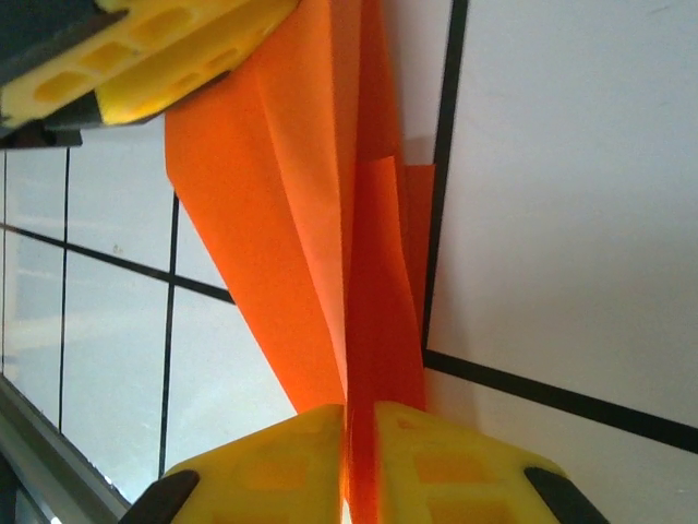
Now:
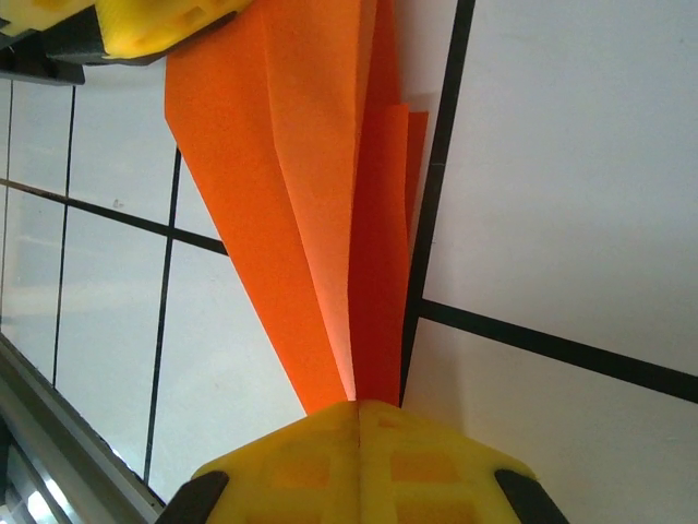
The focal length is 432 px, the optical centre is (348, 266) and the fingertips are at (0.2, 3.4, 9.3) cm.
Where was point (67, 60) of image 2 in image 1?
[65, 130]
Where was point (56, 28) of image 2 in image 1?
[56, 113]
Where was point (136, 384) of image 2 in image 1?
[144, 424]
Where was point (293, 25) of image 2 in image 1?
[288, 76]
